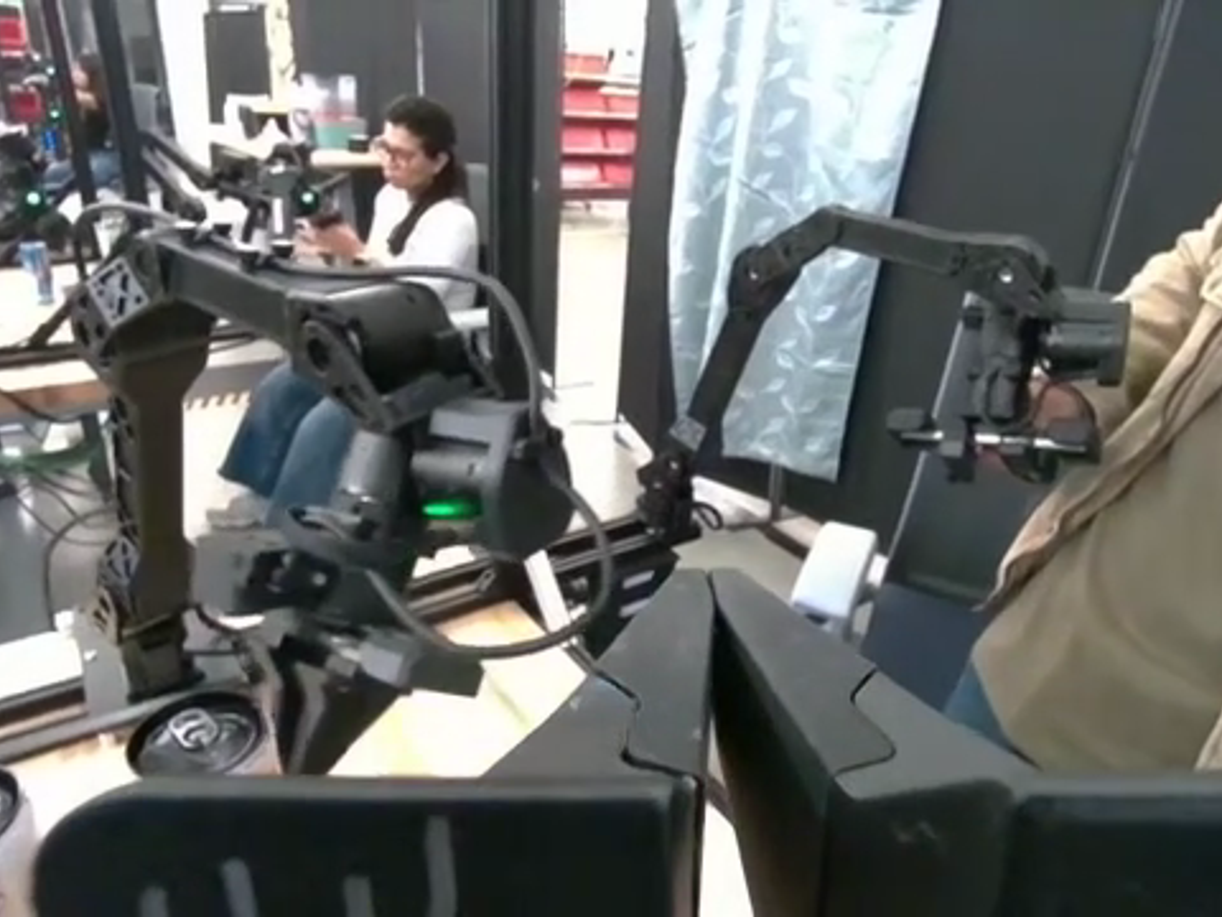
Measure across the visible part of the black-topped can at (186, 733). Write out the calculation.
Physical size ≈ 5.8 cm
Endpoints: (132, 735), (270, 731)
Apparent size = √((270 − 132)² + (735 − 731)²) = 138 px
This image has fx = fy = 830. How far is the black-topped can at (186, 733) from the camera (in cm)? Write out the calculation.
Depth = focal length × physical size ÷ apparent size = 830 × 5.8 ÷ 138 = 34.9 cm
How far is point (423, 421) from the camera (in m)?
0.431
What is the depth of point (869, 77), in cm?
206.7
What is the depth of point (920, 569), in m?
1.467
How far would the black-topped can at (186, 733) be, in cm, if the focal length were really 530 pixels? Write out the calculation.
Depth = focal length × physical size ÷ apparent size = 530 × 5.8 ÷ 138 = 22.3 cm
